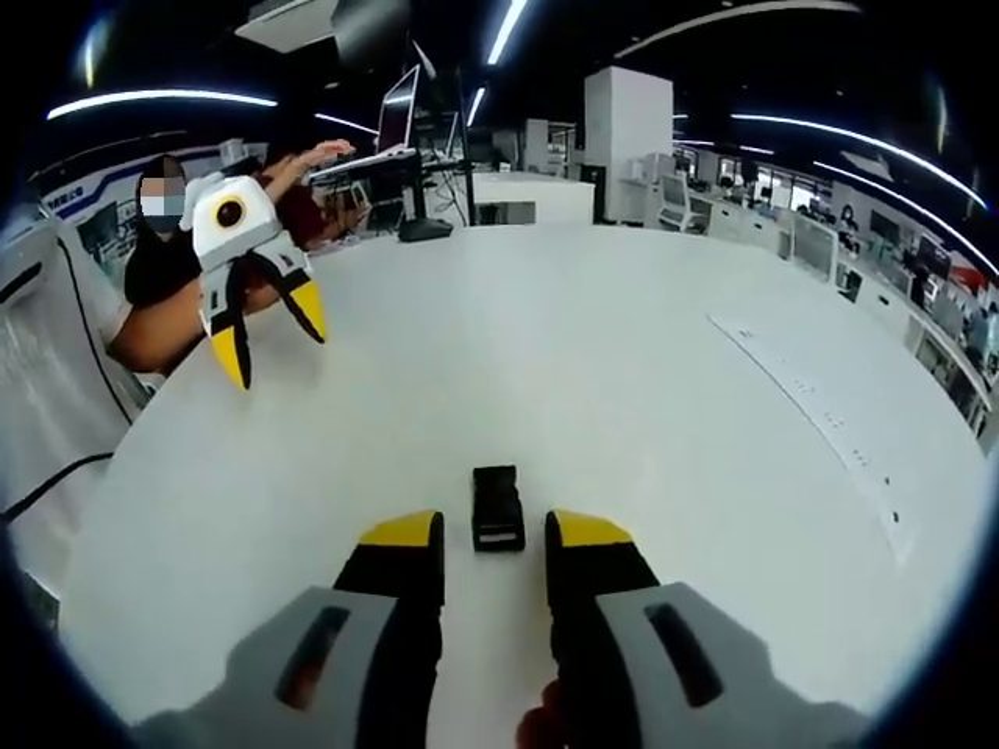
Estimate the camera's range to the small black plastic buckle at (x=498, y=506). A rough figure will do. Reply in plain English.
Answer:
About 13 cm.
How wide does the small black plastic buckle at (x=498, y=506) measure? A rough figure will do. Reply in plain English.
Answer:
Around 2 cm, I'd say.
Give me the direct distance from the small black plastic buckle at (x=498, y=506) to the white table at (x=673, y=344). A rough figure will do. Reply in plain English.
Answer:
Best guess: 20 cm.
